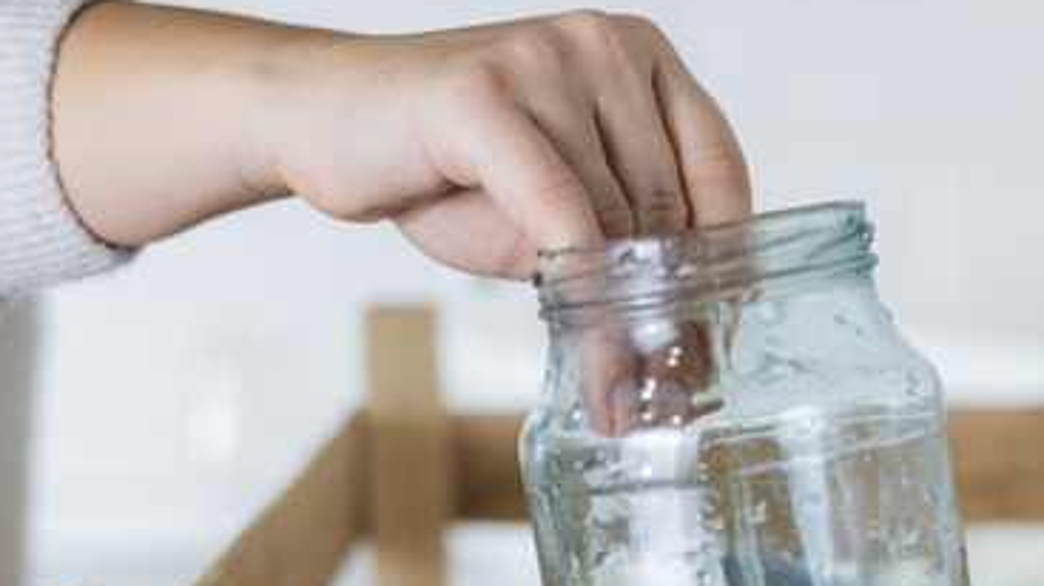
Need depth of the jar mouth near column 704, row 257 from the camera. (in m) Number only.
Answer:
0.717
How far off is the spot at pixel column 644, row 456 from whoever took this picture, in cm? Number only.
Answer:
74.2
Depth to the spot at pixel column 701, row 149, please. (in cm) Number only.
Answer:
75.7
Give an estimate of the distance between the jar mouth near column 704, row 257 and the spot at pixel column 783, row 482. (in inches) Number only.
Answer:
2.5
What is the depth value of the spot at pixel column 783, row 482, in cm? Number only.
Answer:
74.7
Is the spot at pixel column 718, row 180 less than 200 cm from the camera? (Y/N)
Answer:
Y
